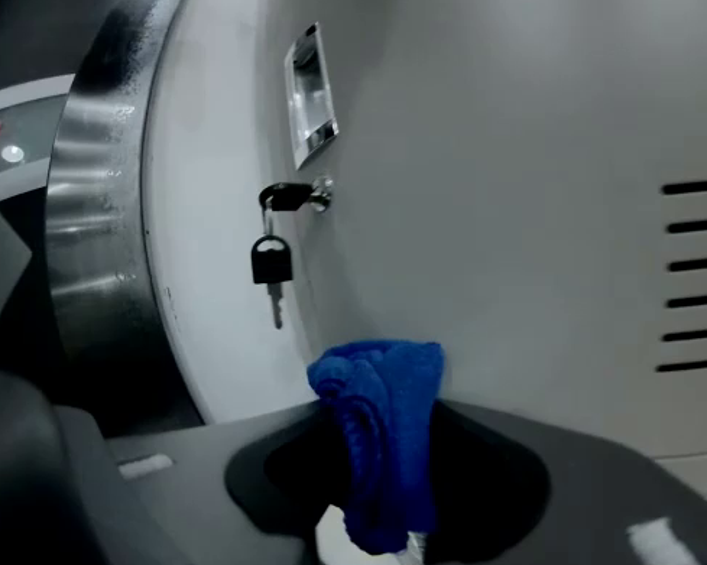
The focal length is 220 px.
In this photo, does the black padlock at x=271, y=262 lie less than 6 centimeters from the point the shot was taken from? no
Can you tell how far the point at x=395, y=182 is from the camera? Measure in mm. 89 millimeters
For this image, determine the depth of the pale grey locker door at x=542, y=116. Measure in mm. 43 millimeters
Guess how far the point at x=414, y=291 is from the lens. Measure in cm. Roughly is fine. 9 centimeters
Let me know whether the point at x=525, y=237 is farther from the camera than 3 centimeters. yes
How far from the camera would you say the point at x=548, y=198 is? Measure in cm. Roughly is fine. 5 centimeters
